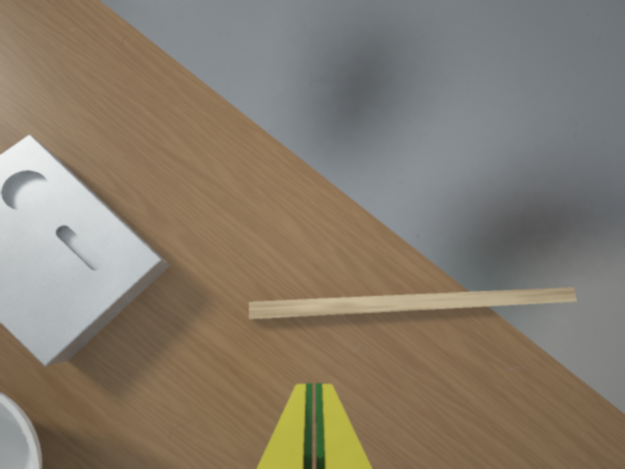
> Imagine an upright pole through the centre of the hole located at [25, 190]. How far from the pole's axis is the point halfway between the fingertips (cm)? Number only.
15
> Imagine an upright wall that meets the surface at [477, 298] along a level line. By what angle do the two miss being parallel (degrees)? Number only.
90
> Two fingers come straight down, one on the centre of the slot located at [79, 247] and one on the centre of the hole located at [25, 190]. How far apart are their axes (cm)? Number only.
4
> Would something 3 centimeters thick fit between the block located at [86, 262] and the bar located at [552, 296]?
yes
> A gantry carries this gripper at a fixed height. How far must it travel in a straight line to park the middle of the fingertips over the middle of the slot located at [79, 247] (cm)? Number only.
11
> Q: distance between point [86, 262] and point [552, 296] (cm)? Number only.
27
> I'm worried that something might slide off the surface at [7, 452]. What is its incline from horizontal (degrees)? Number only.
0
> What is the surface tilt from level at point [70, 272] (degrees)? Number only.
0
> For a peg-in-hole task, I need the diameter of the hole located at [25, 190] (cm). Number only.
2
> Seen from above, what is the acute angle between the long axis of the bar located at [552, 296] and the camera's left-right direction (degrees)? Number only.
3
